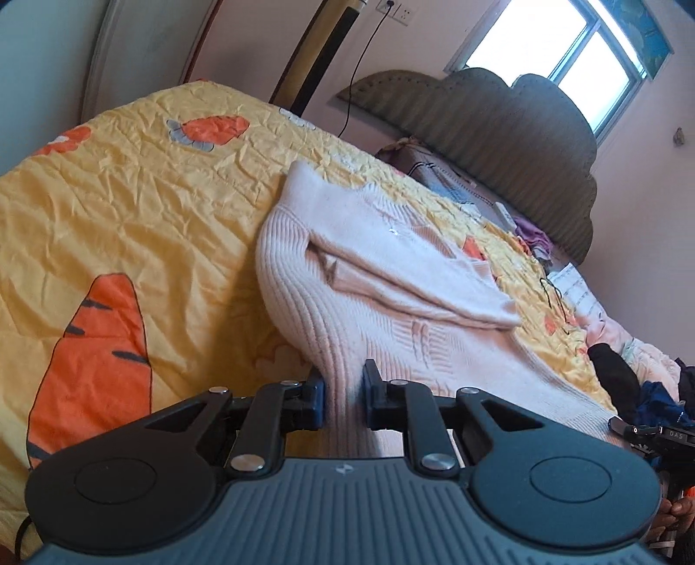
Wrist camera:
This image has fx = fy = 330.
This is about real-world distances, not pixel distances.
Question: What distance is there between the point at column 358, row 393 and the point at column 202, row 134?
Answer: 0.479 m

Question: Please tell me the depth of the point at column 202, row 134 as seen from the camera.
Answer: 0.437 m

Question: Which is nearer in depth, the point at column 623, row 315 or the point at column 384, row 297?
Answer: the point at column 384, row 297

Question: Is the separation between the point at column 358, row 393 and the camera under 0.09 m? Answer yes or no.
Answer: no

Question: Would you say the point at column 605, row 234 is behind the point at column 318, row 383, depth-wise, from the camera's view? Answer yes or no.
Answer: yes

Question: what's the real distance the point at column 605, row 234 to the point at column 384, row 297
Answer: 2.501 m

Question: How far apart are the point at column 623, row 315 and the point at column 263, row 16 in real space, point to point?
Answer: 2.833 m

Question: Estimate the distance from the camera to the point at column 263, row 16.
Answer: 1.047 m

